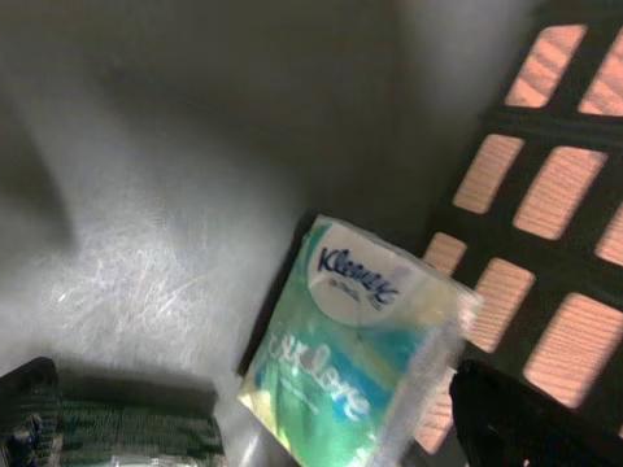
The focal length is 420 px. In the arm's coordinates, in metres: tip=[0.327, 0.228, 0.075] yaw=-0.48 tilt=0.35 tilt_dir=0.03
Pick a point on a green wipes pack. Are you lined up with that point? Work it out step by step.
Green wipes pack: at (362, 339)
Going straight down, the gripper lands at: (201, 288)
Offset right in the image ~ 0.039 m
Offset up in the image ~ -0.003 m
Image right, in the arm's axes = (cos(yaw), sin(yaw)) = (cos(-0.48), sin(-0.48)) = (0.887, -0.462)
Image up, in the arm's axes = (-sin(yaw), cos(yaw)) = (0.462, 0.887)
Move = offset right * image right + offset up * image up = 0.039 * (0.887, -0.462) + (-0.003) * (0.462, 0.887) = (0.033, -0.021) m
Target = tip + move = (0.327, 0.228) + (0.033, -0.021) = (0.360, 0.207) m
Distance to move = sqrt(0.033**2 + (-0.021)**2) = 0.039 m
Lined up (within 0.02 m)? 0.039 >= 0.02, so no
